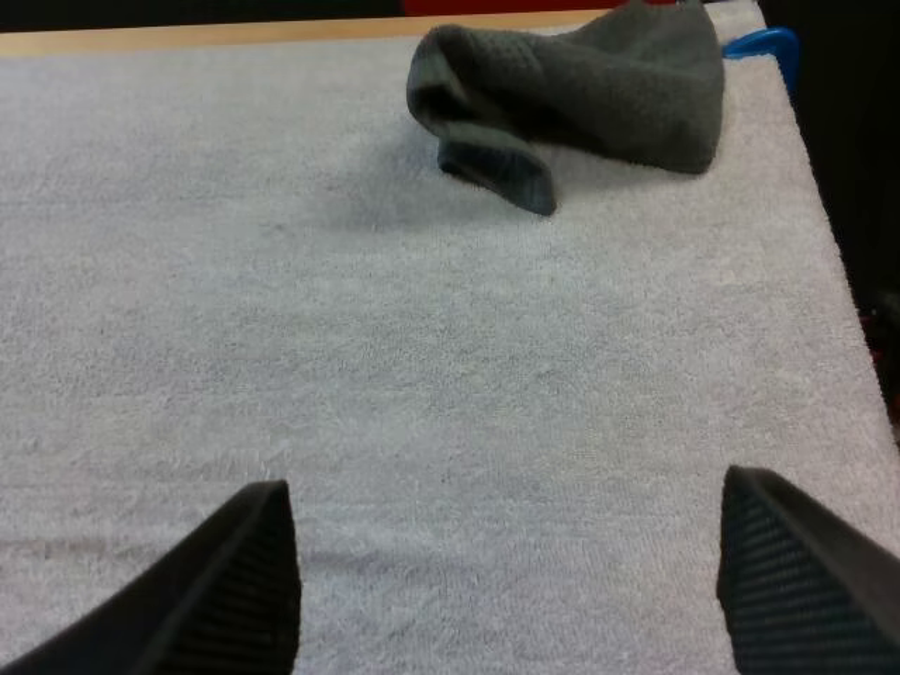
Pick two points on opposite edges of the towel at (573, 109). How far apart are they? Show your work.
Physical size ~ 18.5 cm
Endpoints: (428, 129), (722, 90)
Size in the image = sqrt((722 - 428)**2 + (129 - 90)**2) = 297 px
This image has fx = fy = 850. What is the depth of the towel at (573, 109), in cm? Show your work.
Distance = focal length * physical size / size in the image = 850 * 18.5 / 297 = 52.9 cm
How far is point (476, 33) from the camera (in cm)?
48.2
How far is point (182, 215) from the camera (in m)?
0.537
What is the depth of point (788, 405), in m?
0.397
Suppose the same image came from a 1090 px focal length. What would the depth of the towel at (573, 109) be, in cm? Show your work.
Distance = focal length * physical size / size in the image = 1090 * 18.5 / 297 = 67.9 cm
